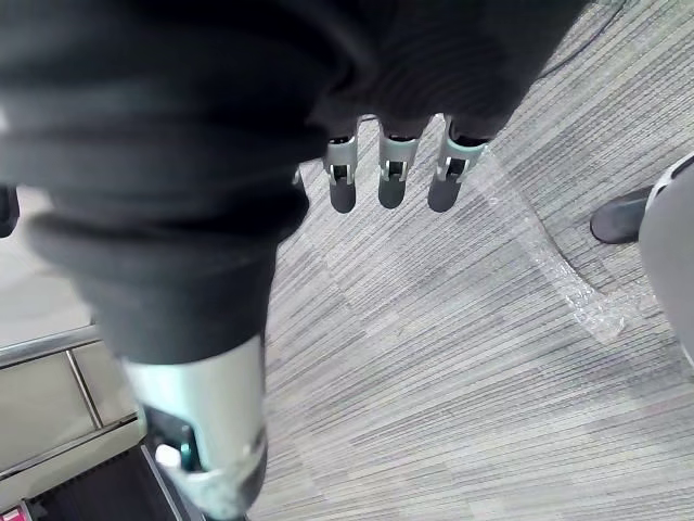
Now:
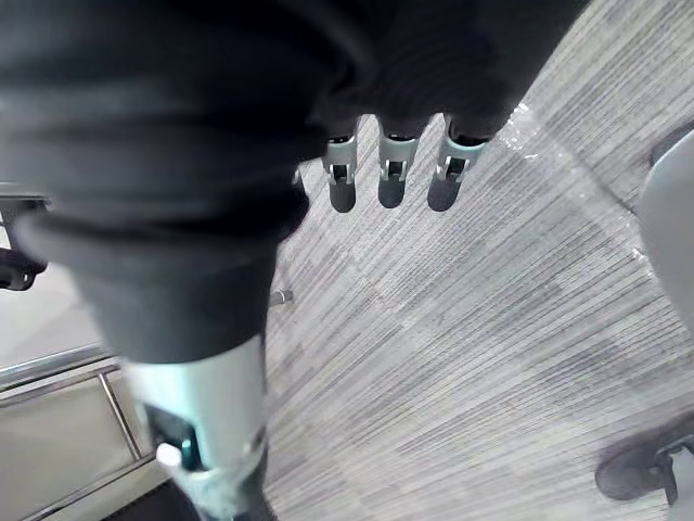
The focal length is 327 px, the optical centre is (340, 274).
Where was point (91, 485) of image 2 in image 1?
[52, 452]
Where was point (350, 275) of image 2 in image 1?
[322, 279]
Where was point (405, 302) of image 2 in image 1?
[370, 311]
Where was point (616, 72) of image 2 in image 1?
[576, 137]
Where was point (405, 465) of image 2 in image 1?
[355, 454]
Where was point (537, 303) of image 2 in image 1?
[483, 329]
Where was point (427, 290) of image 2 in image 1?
[391, 304]
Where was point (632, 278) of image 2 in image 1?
[563, 320]
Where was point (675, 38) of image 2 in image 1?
[633, 115]
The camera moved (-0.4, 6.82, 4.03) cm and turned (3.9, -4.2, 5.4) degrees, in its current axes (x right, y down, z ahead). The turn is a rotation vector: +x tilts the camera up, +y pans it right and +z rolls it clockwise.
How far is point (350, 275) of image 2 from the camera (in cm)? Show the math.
Match in image 1: (322, 279)
Lens distortion: small
Without the rotation = (322, 279) rotated by (-3.9, 4.2, -5.4) degrees = (348, 302)
Shift in y = 302 - 275 = 27 px
Pixels from centre = 302 - 274 = 28 px
Depth = (focal length · move down - pixels from centre · move ahead) / shift = (327 · 6.82 - 28 · 4.03) / 27 = (2230.14 - 112.84) / 27 = 2117.3 / 27 = 78.4 cm
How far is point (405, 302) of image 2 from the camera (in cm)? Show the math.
Match in image 1: (370, 311)
Lens distortion: small
Without the rotation = (370, 311) rotated by (-3.9, 4.2, -5.4) degrees = (399, 330)
Shift in y = 330 - 302 = 28 px
Pixels from centre = 330 - 274 = 56 px
Depth = (focal length · move down - pixels from centre · move ahead) / shift = (327 · 6.82 - 56 · 4.03) / 28 = (2230.14 - 225.68) / 28 = 2004.46 / 28 = 71.6 cm
